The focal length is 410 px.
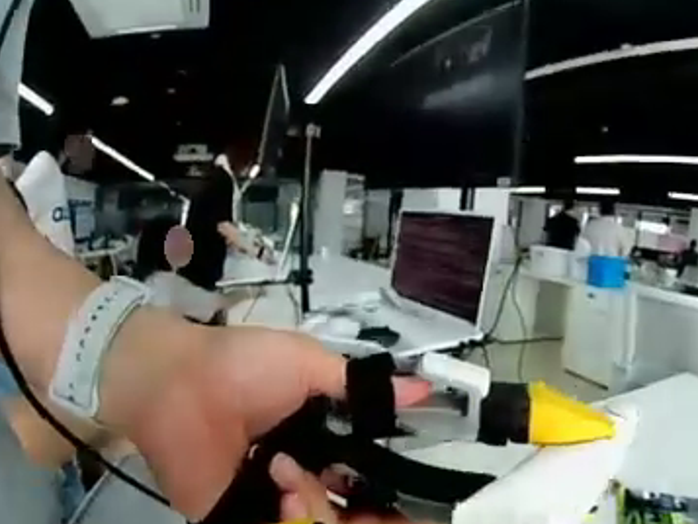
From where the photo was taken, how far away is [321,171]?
5821 mm

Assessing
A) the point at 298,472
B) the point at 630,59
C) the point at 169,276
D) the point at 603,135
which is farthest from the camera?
the point at 603,135

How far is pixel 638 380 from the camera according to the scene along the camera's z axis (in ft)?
3.568

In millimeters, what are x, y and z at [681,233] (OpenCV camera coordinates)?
(4474, -622, 4377)

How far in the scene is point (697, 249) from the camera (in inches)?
166.06

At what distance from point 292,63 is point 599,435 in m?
4.174

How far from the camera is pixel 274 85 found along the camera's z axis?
132.8 cm

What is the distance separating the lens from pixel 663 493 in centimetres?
37.6

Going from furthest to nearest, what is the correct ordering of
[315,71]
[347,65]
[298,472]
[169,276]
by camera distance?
[315,71] → [347,65] → [169,276] → [298,472]

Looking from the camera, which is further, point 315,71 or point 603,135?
point 603,135

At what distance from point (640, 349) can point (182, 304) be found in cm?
171.1

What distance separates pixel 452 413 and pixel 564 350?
3.309m

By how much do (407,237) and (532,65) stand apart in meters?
3.292

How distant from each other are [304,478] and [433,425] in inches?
2.35

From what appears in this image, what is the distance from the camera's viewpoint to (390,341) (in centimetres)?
72.4

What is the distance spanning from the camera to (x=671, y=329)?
3.165 ft

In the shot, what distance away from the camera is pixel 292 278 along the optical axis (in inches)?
63.09

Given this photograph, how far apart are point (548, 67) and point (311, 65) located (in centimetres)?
219.1

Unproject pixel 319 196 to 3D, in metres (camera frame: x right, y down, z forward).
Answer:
(-0.430, -0.900, 5.671)

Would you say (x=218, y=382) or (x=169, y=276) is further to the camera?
(x=169, y=276)

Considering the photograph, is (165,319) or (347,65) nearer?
(165,319)

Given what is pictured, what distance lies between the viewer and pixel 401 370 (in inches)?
6.98

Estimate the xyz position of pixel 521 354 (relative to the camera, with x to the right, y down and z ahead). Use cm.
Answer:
(151.2, 81.3, 335.4)
